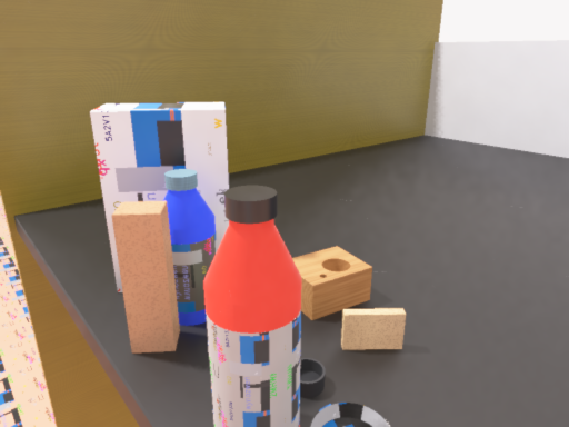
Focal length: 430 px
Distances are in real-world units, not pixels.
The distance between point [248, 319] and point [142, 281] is 0.163 metres.
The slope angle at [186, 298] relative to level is 90°.
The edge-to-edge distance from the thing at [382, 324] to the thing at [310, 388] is 0.041 metres.
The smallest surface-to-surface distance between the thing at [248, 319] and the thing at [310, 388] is 0.018 metres.
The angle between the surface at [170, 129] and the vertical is 0°.
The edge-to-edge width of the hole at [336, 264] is 0.031 metres.
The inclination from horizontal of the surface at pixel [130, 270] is 90°.
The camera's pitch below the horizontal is 21°.
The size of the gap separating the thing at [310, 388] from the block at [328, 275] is 0.077 metres.
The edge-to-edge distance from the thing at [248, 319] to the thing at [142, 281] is 0.093 metres.
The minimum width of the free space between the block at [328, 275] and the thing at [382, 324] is 0.046 metres.
